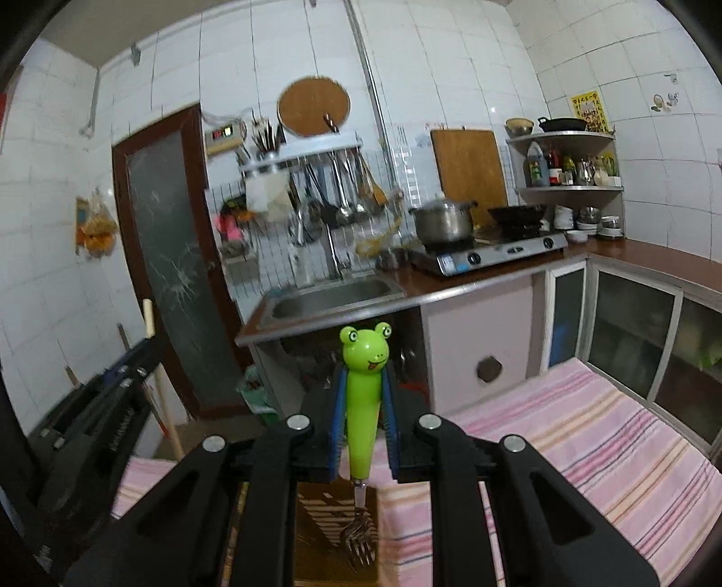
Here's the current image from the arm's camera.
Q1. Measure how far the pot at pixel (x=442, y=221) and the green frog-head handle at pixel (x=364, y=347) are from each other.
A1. 40.2 inches

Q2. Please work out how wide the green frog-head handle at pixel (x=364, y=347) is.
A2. 0.7 inches

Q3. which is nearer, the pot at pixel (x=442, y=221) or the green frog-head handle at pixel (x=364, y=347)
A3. The green frog-head handle

